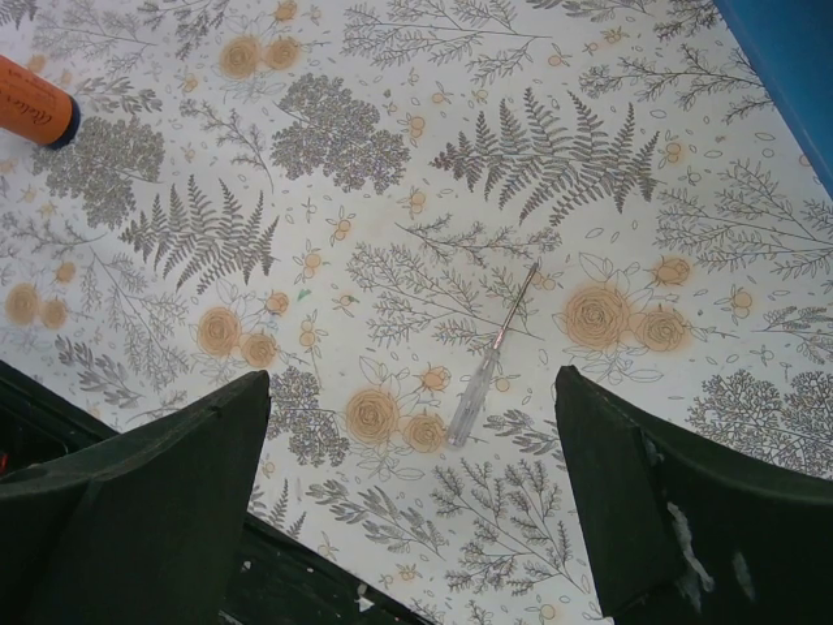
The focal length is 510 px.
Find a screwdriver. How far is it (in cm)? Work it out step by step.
Position in the image: (473, 400)
Edge pixels: (453, 445), (532, 264)
Size in the image = √((532 - 453)² + (445 - 264)²) = 197 px
Physical size ≈ 13.6 cm
Depth = focal length · physical size / size in the image = 510 · 13.6 / 197 = 35.2 cm
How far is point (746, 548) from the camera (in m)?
0.063
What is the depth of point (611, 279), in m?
0.340
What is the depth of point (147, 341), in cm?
42.9
